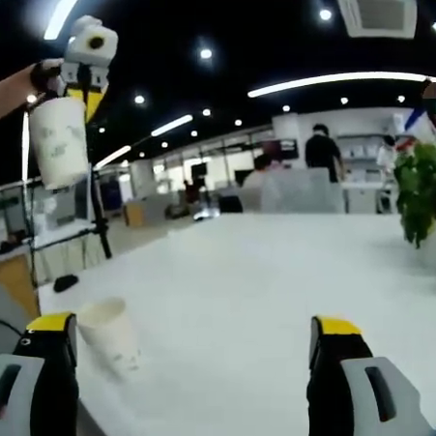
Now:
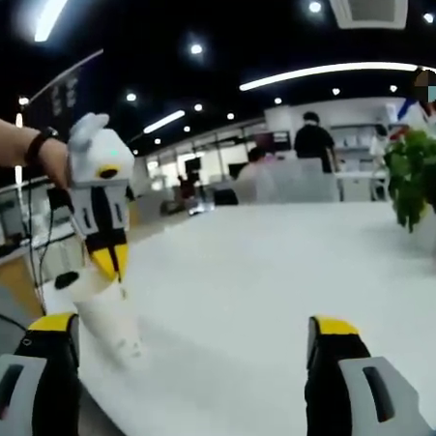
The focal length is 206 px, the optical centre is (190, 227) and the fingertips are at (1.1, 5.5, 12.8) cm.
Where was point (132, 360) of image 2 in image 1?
[130, 372]
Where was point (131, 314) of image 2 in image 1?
[130, 325]
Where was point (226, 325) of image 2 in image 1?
[227, 337]
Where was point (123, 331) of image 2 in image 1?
[120, 344]
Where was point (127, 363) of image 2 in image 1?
[124, 374]
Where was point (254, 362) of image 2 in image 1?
[254, 376]
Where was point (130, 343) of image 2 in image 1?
[127, 357]
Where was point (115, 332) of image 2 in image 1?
[112, 344]
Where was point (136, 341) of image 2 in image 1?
[134, 355]
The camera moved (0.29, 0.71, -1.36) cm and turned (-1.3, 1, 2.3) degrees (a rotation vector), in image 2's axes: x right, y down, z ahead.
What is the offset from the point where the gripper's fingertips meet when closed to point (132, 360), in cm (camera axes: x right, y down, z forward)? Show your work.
In image 1: (130, 372)
Lens distortion: too large to triangulate
Depth: about 23.3 cm
Right of the camera: about -8.0 cm
Down from the camera: about 18.3 cm
From the fingertips = (right, down, depth) - fingertips = (-8.0, 18.3, 23.3) - (1.1, 5.5, 12.8) = (-9.1, 12.8, 10.5) cm
Is that point where the fingertips would close? no
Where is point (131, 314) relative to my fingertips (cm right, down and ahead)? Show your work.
In image 1: (130, 325)
Lens distortion: too large to triangulate
Depth: about 23.6 cm
Right of the camera: about -7.5 cm
Down from the camera: about 11.0 cm
From the fingertips = (right, down, depth) - fingertips = (-7.5, 11.0, 23.6) - (1.1, 5.5, 12.8) = (-8.6, 5.5, 10.8) cm
Is that point where the fingertips would close? no
